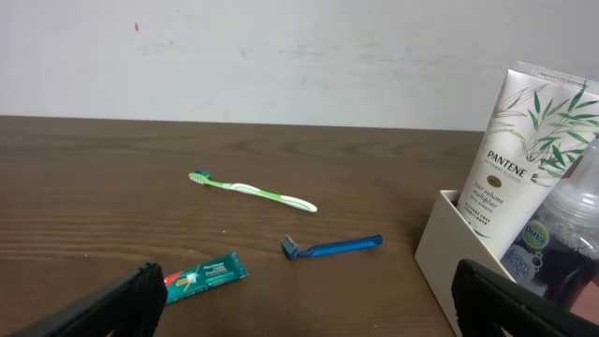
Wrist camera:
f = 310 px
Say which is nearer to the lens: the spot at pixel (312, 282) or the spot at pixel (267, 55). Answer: spot at pixel (312, 282)
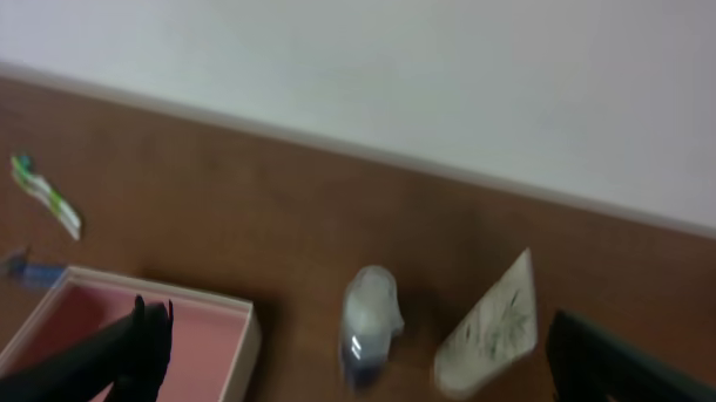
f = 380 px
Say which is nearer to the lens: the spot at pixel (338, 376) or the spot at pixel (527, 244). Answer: spot at pixel (338, 376)
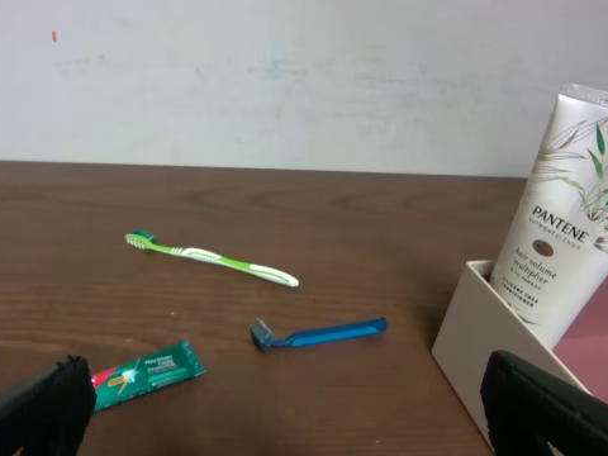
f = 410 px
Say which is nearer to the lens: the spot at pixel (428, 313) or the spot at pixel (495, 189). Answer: spot at pixel (428, 313)
